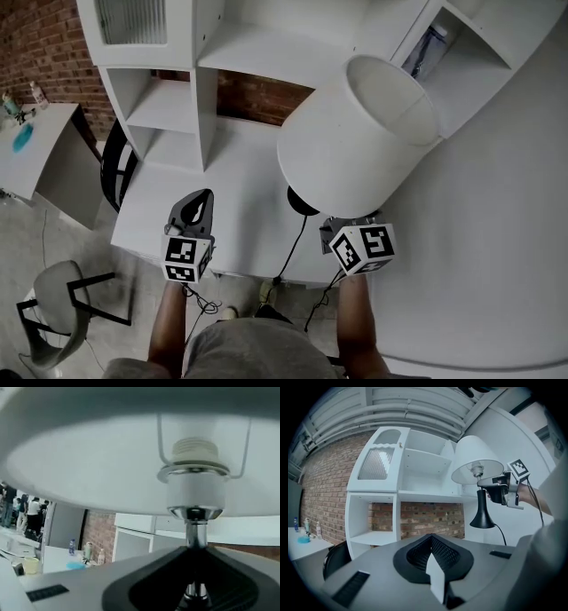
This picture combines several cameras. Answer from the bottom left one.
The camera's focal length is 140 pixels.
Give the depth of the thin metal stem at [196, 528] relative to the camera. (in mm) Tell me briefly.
The z-distance from the camera to the thin metal stem at [196, 528] is 101 mm.

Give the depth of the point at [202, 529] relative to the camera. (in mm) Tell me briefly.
The z-distance from the camera to the point at [202, 529] is 100 mm.

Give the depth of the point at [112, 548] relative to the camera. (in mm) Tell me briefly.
The z-distance from the camera to the point at [112, 548] is 1463 mm.

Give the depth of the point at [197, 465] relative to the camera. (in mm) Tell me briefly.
The z-distance from the camera to the point at [197, 465] is 91 mm.

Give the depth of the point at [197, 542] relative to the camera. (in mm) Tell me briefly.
The z-distance from the camera to the point at [197, 542] is 99 mm.

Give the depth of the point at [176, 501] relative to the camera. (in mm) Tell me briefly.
The z-distance from the camera to the point at [176, 501] is 103 mm.

